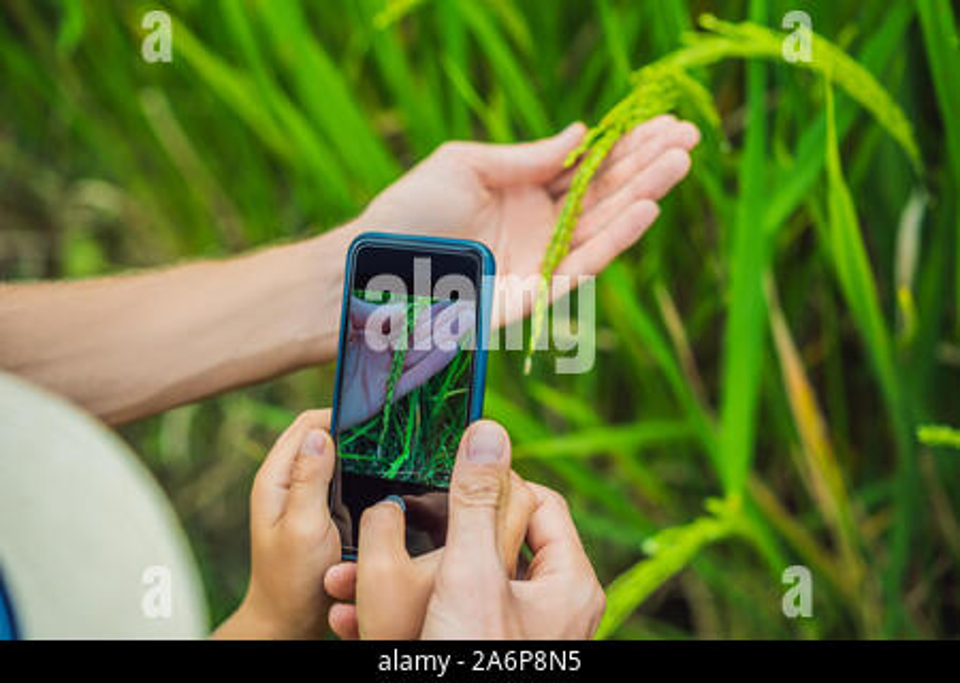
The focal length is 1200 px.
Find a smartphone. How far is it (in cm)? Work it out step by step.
Position in the image: (408, 378)
Edge pixels: (353, 558), (425, 237)
Span in pixels = sqrt((425 - 353)^2 + (558 - 237)^2) = 329 px
True span: about 14.3 cm
Depth = focal length * true span / span in pixels = 1200 * 14.3 / 329 = 52.2 cm
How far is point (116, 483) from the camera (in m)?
0.528
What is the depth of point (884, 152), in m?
0.582
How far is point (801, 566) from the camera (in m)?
0.619
